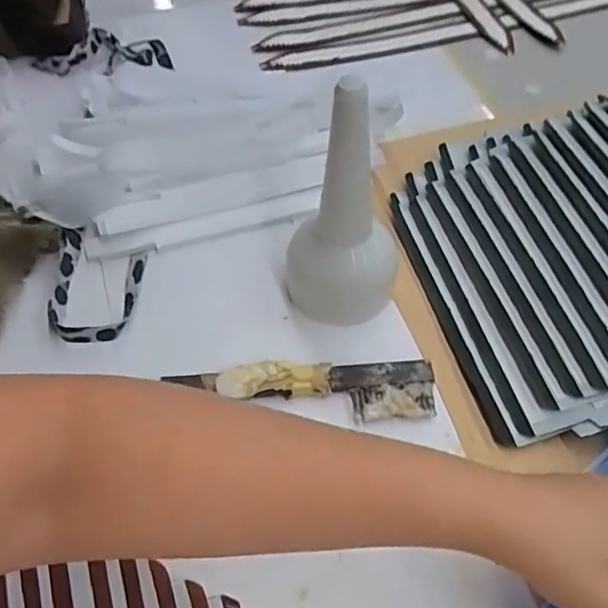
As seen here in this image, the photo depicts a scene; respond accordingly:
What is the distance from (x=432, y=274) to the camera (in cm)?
47.8

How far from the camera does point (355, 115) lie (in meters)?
0.335

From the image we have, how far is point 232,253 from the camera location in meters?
0.524

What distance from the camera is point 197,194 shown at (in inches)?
20.77

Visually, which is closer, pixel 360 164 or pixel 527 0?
pixel 360 164

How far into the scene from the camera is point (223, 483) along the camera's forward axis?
0.835 ft

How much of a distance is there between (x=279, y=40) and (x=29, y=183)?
328 mm

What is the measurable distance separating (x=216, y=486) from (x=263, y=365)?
0.548ft

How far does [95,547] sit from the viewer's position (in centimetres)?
24.9

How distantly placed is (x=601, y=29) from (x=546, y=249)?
36.9 centimetres

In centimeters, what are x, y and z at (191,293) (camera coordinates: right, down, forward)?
(-10.4, -0.9, 53.7)

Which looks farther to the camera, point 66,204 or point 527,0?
point 527,0

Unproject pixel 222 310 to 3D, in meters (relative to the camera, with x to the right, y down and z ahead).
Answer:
(-0.077, 0.006, 0.553)

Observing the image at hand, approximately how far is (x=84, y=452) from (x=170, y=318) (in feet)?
1.041

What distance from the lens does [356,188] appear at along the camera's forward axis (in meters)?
0.387

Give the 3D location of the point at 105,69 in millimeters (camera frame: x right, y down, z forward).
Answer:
(-219, -259, 644)

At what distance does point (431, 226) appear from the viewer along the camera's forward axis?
0.506 metres

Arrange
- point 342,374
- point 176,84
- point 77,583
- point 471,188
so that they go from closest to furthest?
point 77,583 → point 342,374 → point 471,188 → point 176,84

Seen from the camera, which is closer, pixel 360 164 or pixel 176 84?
pixel 360 164

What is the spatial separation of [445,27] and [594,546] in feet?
1.984

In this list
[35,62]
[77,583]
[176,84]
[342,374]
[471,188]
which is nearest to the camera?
[77,583]

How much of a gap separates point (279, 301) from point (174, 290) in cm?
10.0

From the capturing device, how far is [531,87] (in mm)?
643
